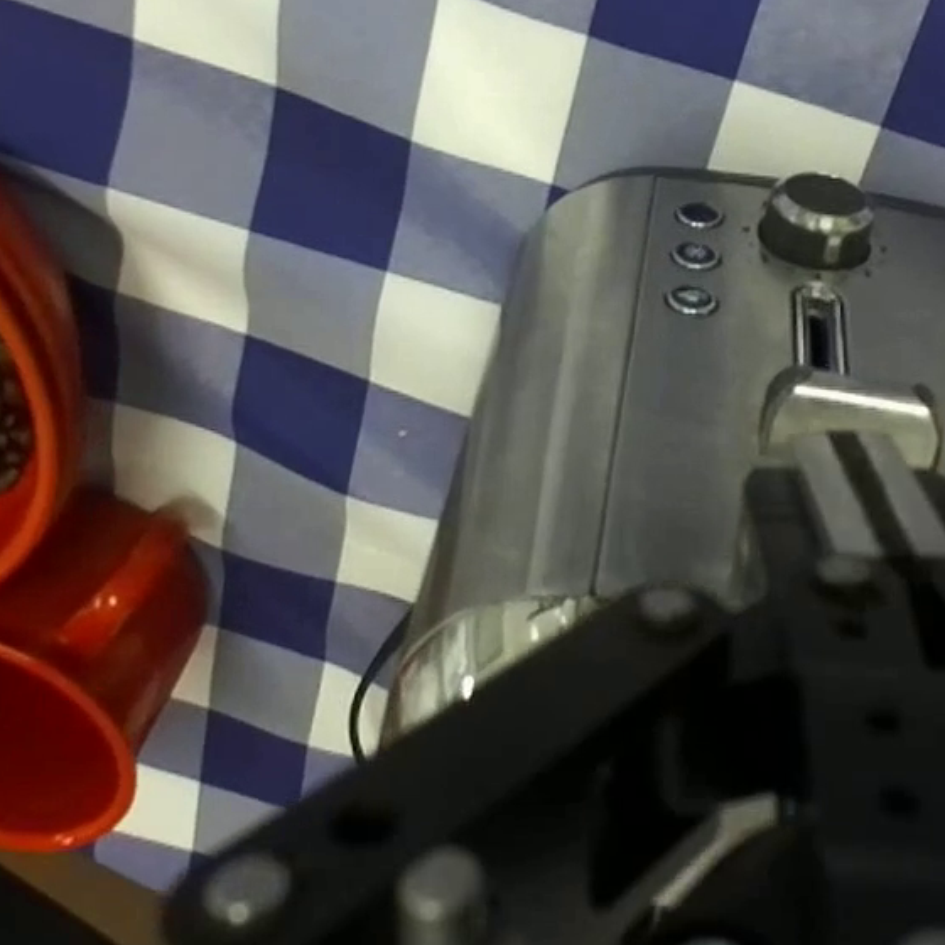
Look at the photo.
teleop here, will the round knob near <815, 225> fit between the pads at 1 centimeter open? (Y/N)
N

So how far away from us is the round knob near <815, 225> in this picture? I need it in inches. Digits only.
10.7

